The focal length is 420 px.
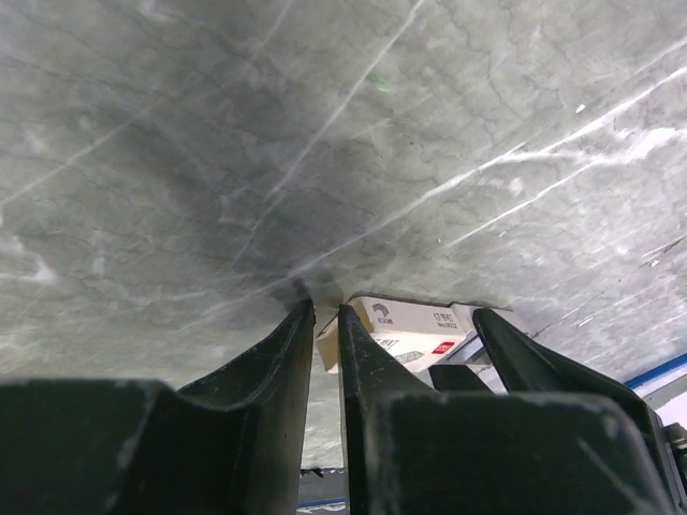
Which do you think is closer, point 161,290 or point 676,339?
point 161,290

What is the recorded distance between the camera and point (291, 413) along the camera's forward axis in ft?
0.319

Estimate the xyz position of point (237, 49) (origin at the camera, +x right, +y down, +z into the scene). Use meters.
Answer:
(-0.020, -0.040, 0.079)

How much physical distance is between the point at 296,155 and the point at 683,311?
0.383m

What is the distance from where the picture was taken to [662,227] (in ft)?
0.675

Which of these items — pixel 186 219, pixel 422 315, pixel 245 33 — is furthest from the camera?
pixel 422 315

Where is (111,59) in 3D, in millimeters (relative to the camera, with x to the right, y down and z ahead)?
(-41, -35, 73)

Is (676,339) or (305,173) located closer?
(305,173)

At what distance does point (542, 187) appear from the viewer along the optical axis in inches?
5.75

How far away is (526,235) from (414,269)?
0.161ft

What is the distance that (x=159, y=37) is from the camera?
73mm

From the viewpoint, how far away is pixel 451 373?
19.9 centimetres

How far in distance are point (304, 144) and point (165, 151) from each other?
0.031 meters

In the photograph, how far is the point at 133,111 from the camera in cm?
8.1

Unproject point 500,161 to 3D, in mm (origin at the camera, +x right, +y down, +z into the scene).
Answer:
(49, -30, 128)

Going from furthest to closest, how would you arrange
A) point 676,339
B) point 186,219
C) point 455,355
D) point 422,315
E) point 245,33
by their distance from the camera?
point 676,339 → point 455,355 → point 422,315 → point 186,219 → point 245,33

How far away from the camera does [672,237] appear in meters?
0.219

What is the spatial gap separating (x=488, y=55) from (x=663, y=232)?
174mm

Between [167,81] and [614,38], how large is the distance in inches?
4.37

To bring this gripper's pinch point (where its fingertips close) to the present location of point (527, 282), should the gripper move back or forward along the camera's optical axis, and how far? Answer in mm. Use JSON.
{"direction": "forward", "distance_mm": 49}

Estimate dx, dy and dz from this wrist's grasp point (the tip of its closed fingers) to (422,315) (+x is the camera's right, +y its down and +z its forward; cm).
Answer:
(3.8, 0.5, 1.9)

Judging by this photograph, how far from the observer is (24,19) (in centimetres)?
6.6

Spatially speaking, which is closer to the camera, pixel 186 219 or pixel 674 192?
pixel 186 219

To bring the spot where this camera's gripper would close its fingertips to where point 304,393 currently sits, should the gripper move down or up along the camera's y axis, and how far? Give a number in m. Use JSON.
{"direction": "down", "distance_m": 0.022}

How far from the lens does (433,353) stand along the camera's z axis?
0.577 feet

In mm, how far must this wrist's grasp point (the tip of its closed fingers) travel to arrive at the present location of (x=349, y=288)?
12

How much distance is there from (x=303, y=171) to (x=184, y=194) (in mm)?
29
